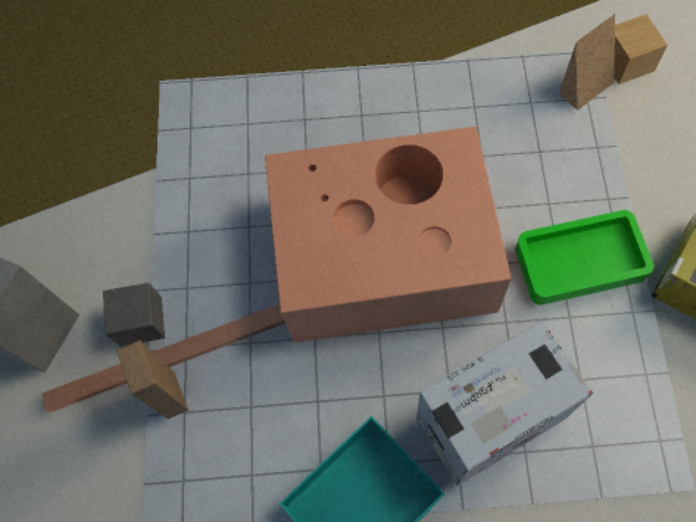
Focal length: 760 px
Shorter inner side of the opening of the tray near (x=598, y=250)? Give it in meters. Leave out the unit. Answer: 0.049
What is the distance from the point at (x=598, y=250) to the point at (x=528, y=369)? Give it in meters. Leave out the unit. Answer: 0.179
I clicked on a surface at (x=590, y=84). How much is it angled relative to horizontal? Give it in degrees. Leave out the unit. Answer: 71
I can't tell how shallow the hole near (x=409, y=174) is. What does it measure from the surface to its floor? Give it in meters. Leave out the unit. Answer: 0.051
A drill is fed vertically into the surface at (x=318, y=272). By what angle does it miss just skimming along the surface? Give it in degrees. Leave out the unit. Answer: 90
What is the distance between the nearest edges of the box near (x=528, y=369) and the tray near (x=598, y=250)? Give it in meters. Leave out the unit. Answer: 0.048
